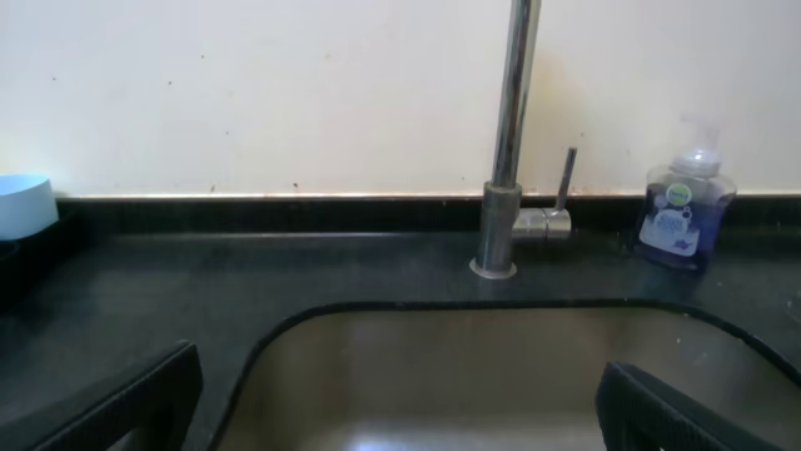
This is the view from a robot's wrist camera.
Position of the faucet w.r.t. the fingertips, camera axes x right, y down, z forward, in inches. (4.3, -1.6, 12.0)
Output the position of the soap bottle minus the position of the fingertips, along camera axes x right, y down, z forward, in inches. (11.9, -2.8, 12.7)
